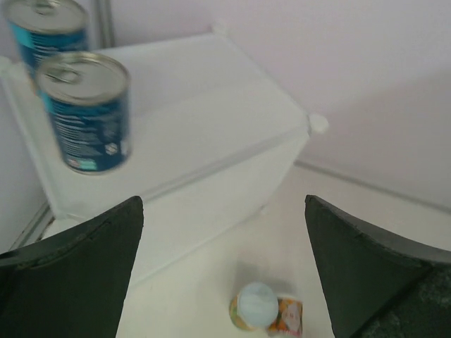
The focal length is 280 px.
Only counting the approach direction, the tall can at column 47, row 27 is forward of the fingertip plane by 23.6 centimeters.
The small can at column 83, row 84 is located 20.3 centimeters from the end effector's fingertips.
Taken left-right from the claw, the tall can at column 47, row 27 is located 19.8 centimeters left.
